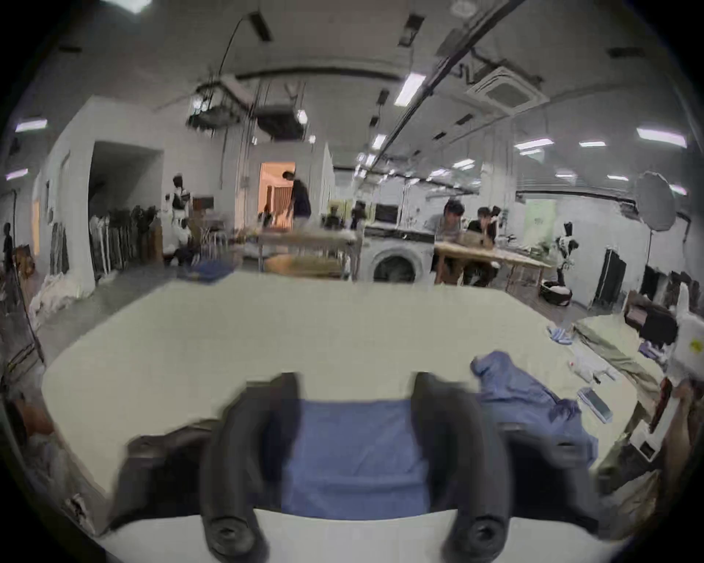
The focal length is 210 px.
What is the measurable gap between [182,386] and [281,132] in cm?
627.9

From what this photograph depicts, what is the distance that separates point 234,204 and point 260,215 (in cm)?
270.9

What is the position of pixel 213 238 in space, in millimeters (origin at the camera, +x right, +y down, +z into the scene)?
(-2959, -934, 3782)

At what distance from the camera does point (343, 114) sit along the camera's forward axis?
6.511 m

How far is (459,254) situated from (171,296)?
6.338 ft

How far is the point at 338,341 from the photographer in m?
0.579

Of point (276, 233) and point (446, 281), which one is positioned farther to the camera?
point (446, 281)

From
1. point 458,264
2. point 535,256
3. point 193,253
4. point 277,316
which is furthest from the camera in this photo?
point 535,256

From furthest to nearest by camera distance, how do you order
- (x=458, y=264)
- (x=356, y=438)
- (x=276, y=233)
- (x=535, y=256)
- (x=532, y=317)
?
(x=535, y=256)
(x=458, y=264)
(x=276, y=233)
(x=532, y=317)
(x=356, y=438)

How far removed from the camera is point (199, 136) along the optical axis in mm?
3522

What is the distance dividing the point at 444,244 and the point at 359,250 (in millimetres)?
850

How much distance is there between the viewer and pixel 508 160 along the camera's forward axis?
484.0 centimetres

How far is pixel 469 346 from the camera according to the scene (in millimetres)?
587

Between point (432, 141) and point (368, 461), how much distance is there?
10.317m

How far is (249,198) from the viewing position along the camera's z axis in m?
5.606

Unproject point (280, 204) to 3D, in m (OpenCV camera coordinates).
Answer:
(-2.200, -2.389, 5.898)

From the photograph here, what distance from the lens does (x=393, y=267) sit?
163.2 cm

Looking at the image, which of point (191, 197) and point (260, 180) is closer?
point (191, 197)

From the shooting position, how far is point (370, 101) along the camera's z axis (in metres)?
5.785

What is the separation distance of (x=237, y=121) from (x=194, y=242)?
3906 mm

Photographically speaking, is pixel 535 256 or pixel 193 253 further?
pixel 535 256

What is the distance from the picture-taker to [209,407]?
292 mm

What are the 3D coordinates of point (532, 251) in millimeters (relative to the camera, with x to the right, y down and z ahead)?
(4141, -703, 3621)
